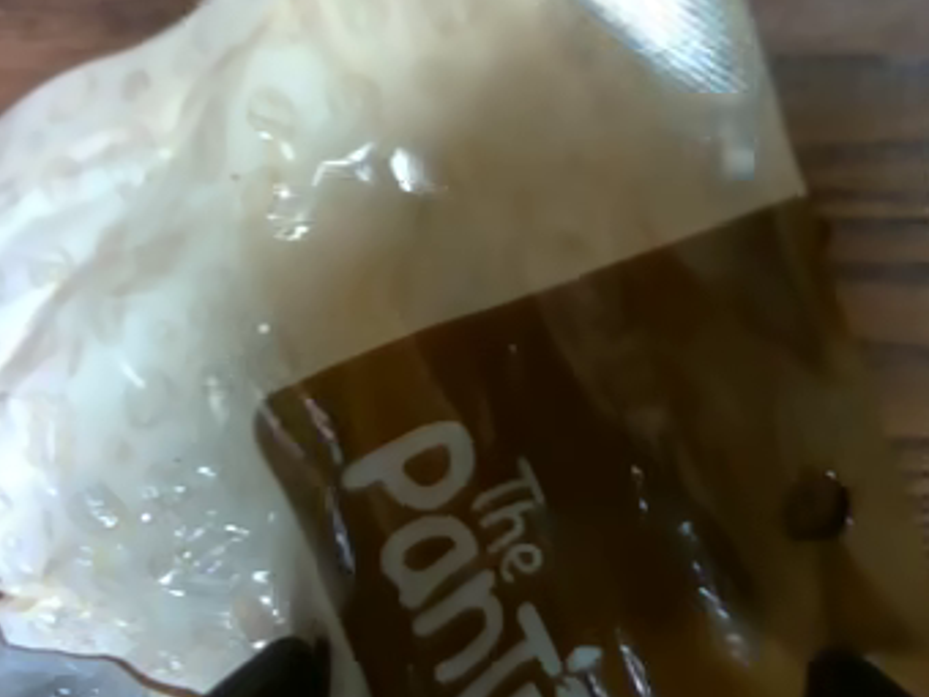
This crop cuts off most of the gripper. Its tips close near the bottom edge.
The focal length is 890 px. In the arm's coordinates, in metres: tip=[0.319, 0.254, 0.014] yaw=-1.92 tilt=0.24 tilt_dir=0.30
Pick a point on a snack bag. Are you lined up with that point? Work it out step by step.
Snack bag: at (389, 381)
Spot straight below the gripper: (573, 673)
Error right in the image ≈ -0.020 m
Error up in the image ≈ 0.032 m
Image right, in the arm's axes = (cos(yaw), sin(yaw)) = (cos(-1.92), sin(-1.92)) = (-0.342, -0.940)
Image up, in the arm's axes = (-sin(yaw), cos(yaw)) = (0.940, -0.342)
Move = error right × image right + error up × image up = -0.020 × (-0.342, -0.940) + 0.032 × (0.940, -0.342) = (0.037, 0.008) m
Target = tip + move = (0.319, 0.254) + (0.037, 0.008) = (0.356, 0.262) m
Distance to move = √(0.037² + 0.008²) = 0.038 m
Lined up (within 0.02 m)? 0.038 ≥ 0.02, so no
